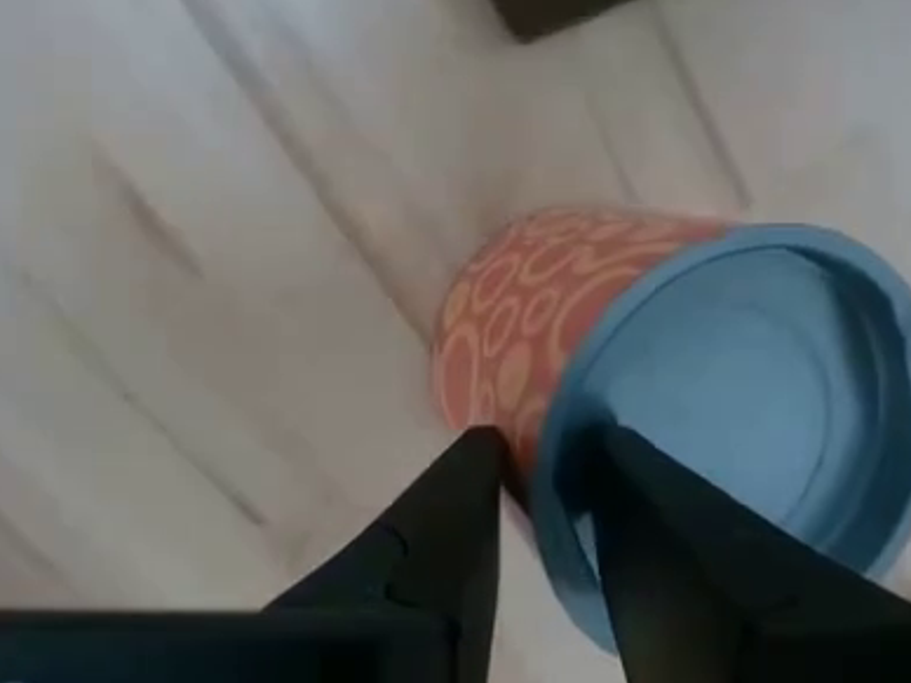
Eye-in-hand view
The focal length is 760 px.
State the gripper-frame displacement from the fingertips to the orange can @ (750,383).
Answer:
Right by 3.0 cm, then up by 1.0 cm, then forward by 0.6 cm
